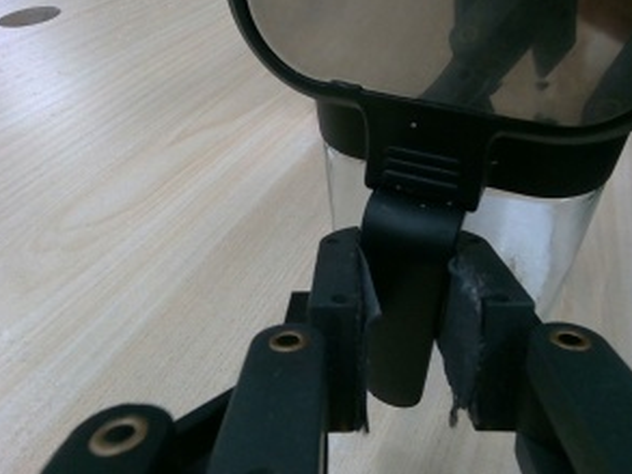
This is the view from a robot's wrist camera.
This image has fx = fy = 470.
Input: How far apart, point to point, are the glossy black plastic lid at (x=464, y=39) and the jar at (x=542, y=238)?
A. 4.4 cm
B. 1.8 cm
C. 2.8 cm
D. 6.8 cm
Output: A. 4.4 cm
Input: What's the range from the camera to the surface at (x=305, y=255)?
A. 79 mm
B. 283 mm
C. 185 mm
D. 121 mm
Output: C. 185 mm
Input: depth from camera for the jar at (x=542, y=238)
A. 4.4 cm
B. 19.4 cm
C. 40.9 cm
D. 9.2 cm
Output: D. 9.2 cm
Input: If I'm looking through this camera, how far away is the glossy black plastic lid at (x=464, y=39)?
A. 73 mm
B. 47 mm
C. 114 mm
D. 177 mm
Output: A. 73 mm
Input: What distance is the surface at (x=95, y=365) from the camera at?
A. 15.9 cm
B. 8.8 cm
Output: A. 15.9 cm
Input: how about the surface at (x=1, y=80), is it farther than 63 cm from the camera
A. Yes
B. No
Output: B. No
